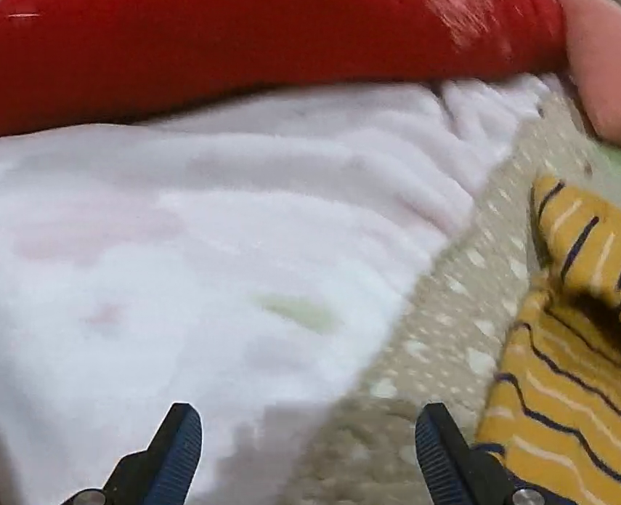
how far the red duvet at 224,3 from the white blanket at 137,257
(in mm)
181 millimetres.
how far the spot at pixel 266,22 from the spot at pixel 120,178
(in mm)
152 millimetres.
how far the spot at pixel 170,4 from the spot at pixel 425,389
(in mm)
270 millimetres.
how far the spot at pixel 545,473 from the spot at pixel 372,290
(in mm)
131 millimetres.
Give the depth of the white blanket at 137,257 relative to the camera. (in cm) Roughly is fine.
22 centimetres.
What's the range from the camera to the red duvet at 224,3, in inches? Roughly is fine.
10 inches.
